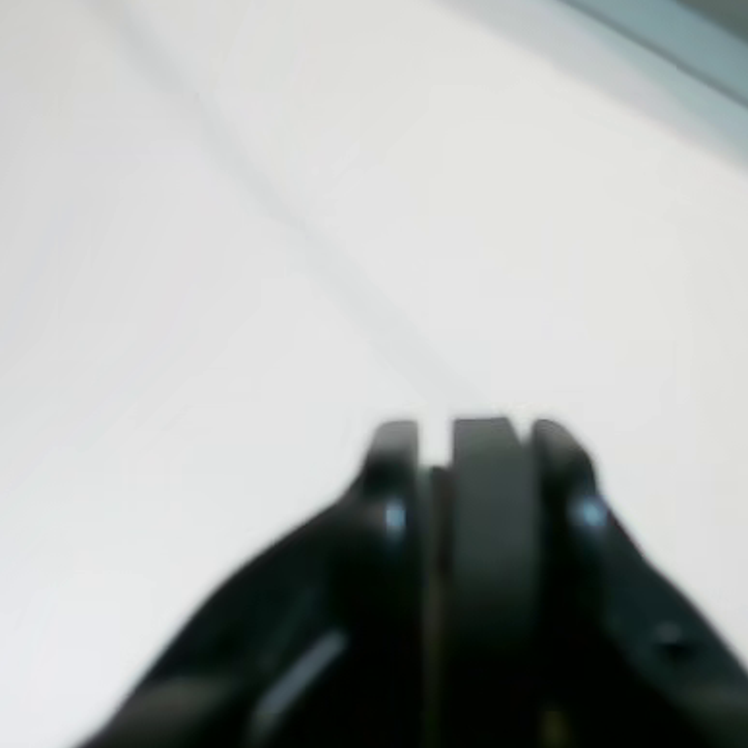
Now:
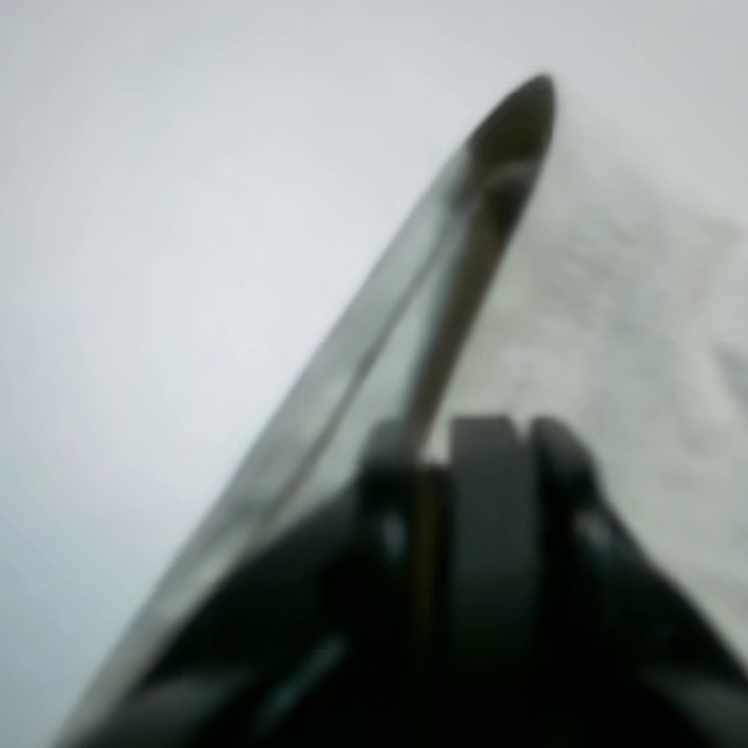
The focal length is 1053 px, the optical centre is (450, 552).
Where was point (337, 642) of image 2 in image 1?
on the gripper
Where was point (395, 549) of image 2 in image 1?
on the gripper
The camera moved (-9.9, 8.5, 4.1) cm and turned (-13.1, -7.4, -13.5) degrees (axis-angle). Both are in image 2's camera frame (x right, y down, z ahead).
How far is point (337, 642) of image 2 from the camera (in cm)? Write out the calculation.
In image 1: it moves with the camera, so can't triangulate
Depth by eye ≈ 8.7 cm
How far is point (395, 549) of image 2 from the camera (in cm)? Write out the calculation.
In image 1: it moves with the camera, so can't triangulate
Depth by eye ≈ 9.7 cm
